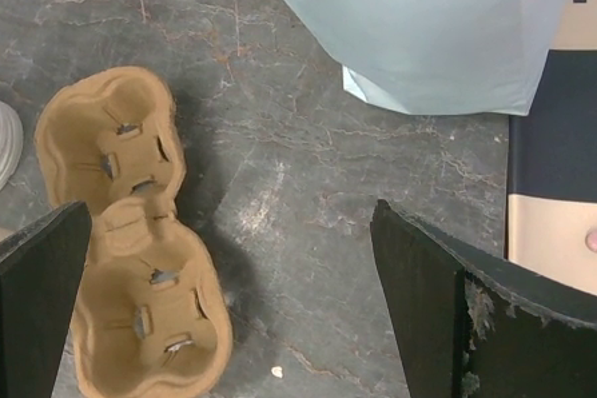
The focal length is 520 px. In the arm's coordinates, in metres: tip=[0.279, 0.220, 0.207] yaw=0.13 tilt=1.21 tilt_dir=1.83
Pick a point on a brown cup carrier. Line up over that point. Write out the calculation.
Brown cup carrier: pixel (151, 321)
Going straight down, the gripper lands at: (330, 269)
Offset right in the image ≈ -0.121 m
Offset up in the image ≈ -0.031 m
Image right, in the arm's axes = (cos(yaw), sin(yaw)) = (cos(0.13), sin(0.13)) = (0.992, 0.130)
Image up, in the arm's axes = (-sin(yaw), cos(yaw)) = (-0.130, 0.992)
Move = offset right · image right + offset up · image up = -0.121 · (0.992, 0.130) + (-0.031) · (-0.130, 0.992) = (-0.116, -0.046) m
New position = tip + move = (0.279, 0.220) + (-0.116, -0.046) = (0.163, 0.174) m
Length of the move = √((-0.116)² + (-0.046)²) = 0.125 m
Lined up before moving (within 0.02 m)? 0.125 ≥ 0.02, so no
